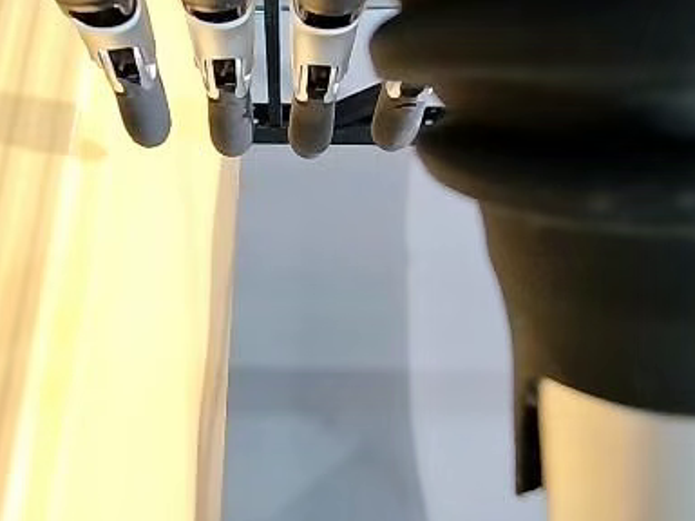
Tell me: the spot at pixel column 404, row 131 or the spot at pixel column 523, row 350, which is nearer the camera?
spot at pixel column 523, row 350
What is the true 3D distance from the spot at pixel column 518, row 407 to the spot at pixel column 100, row 386 in cm?
13.0
From the camera, how far is the spot at pixel column 100, row 386 in cm?
16.4
Estimate the distance from the camera to the spot at pixel column 42, row 400. Give it in cm.
13.5
I want to know how far the spot at pixel column 31, row 109 is from the spot at pixel column 57, row 373. Give it in cm.
7.6
How much extra distance from the camera does the spot at pixel column 31, row 109 have compared with the spot at pixel column 518, row 407 in cm?
6.3
